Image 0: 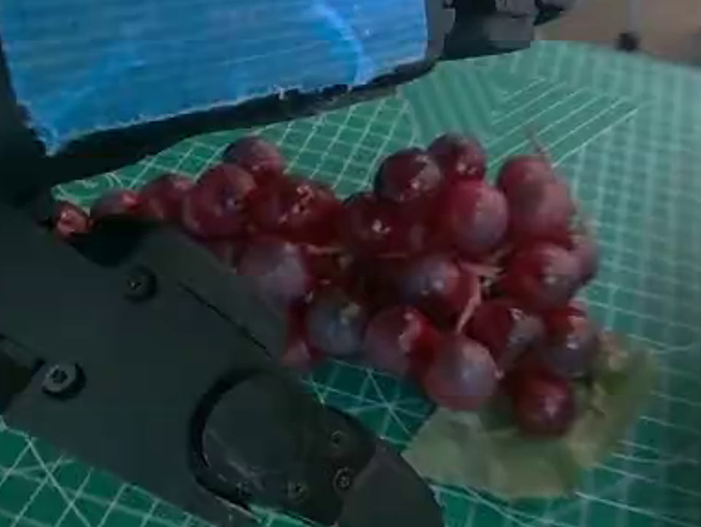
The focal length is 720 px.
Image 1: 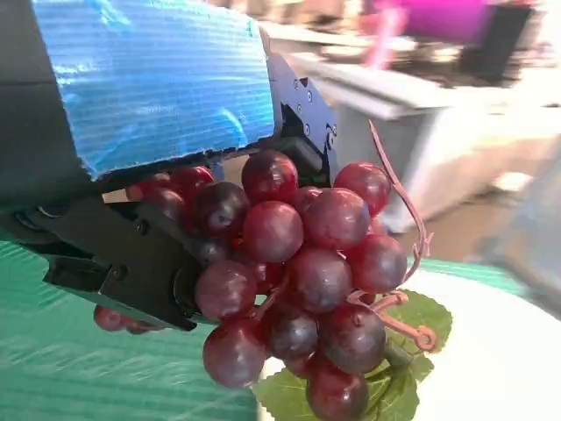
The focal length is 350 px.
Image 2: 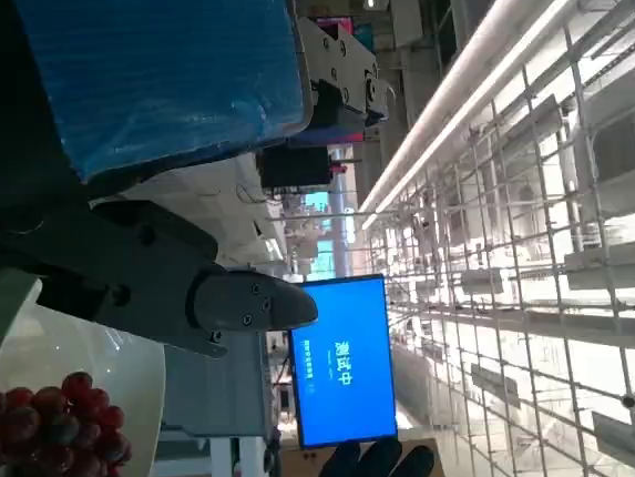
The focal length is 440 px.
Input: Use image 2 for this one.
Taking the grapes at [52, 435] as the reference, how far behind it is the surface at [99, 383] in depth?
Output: 14.6 cm.
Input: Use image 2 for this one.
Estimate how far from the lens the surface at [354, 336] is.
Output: 140.6 cm.
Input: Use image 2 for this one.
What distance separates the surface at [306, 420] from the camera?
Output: 134.8 cm.
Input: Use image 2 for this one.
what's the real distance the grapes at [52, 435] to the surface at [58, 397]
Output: 2.3 cm.
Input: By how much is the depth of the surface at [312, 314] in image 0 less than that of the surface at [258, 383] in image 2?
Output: 92.7 cm.
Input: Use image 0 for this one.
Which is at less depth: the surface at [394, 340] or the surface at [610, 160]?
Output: The surface at [394, 340].
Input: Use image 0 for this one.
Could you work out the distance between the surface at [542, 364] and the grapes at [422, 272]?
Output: 4.1 cm.
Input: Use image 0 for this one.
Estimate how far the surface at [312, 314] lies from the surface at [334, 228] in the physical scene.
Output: 2.3 cm.
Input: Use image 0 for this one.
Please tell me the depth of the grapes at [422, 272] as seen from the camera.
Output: 17.6 cm.
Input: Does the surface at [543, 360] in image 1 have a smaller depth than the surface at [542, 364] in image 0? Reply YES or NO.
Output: NO.
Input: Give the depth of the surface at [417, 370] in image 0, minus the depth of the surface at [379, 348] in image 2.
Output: -123.2 cm.
